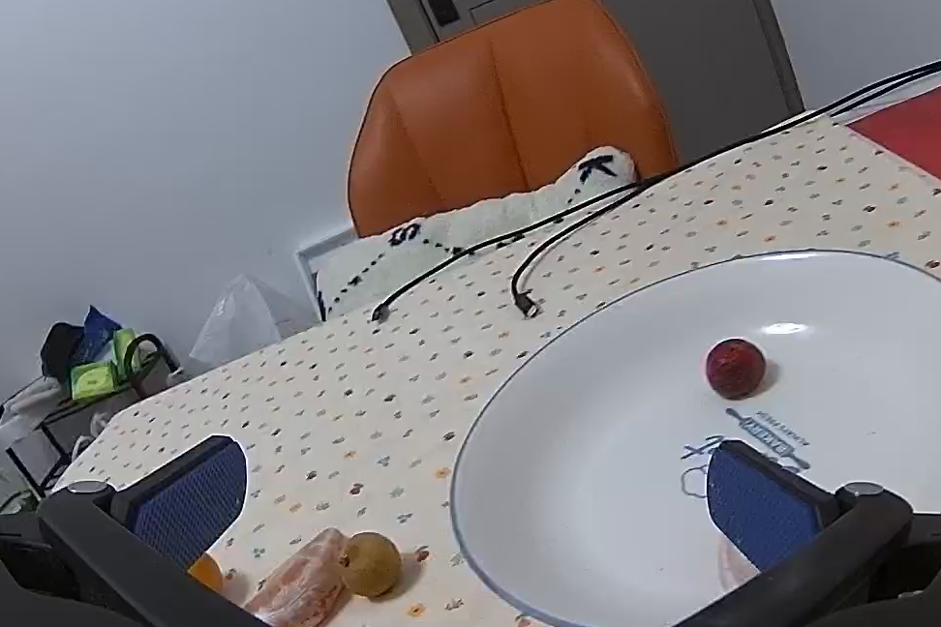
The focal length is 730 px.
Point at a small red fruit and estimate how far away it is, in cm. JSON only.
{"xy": [734, 365], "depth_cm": 28.4}
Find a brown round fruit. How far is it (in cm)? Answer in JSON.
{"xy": [373, 563], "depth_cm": 27.5}
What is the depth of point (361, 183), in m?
1.017
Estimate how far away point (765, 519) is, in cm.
10.3
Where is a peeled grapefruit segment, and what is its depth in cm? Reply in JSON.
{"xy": [303, 585], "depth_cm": 27.6}
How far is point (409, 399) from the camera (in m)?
0.430
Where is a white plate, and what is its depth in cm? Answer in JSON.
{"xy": [598, 455], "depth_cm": 29.6}
